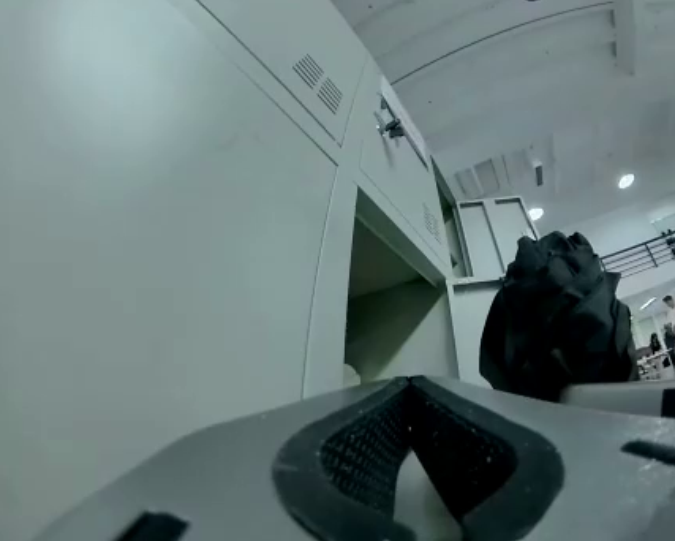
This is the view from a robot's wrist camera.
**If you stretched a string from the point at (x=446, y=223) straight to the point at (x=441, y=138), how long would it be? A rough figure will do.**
1118 millimeters

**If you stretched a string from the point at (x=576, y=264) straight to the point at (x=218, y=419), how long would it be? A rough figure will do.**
224 millimeters

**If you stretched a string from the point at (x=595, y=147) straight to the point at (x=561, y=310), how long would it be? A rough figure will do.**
5546 millimeters

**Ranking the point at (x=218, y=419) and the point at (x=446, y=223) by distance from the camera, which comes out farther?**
the point at (x=446, y=223)

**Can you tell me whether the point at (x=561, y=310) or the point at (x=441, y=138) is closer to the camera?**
the point at (x=561, y=310)

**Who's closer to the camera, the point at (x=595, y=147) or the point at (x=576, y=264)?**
the point at (x=576, y=264)

